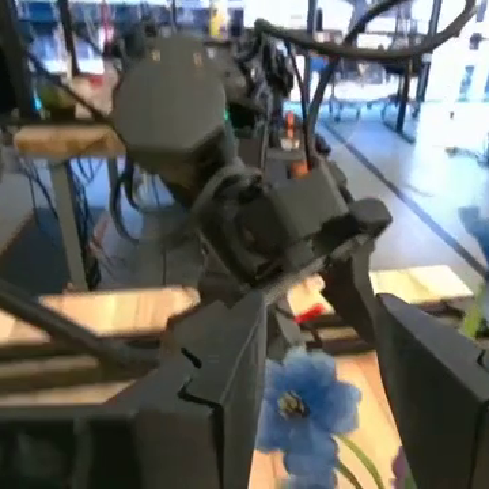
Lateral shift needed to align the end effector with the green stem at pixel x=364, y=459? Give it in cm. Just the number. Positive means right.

6.6

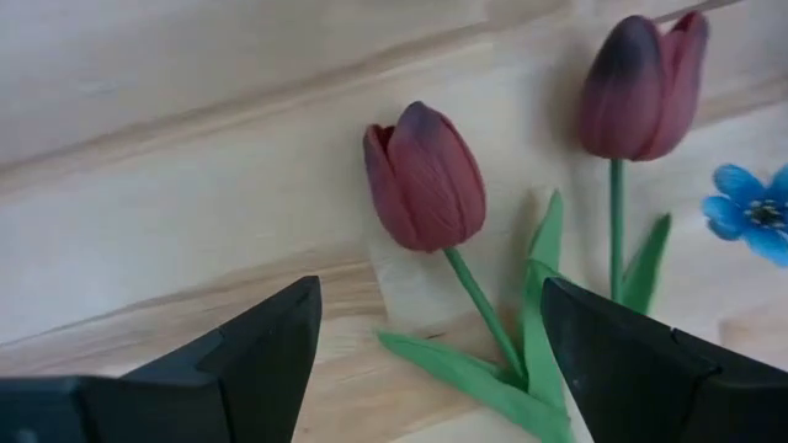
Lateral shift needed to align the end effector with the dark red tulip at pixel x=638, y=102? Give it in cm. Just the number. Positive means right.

6.2

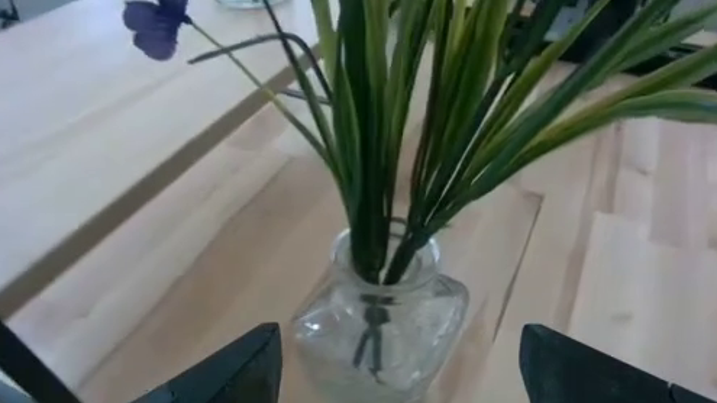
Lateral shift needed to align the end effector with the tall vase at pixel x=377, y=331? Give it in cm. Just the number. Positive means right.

-0.3

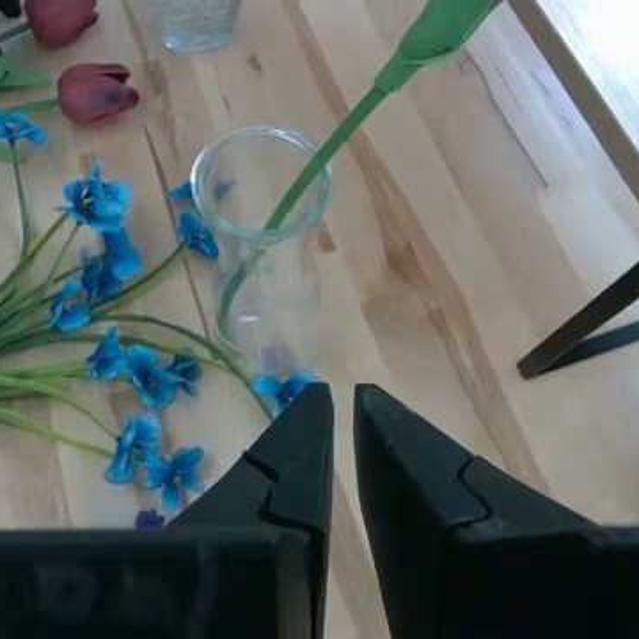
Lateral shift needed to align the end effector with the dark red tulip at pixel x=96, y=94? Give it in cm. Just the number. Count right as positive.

-13.4

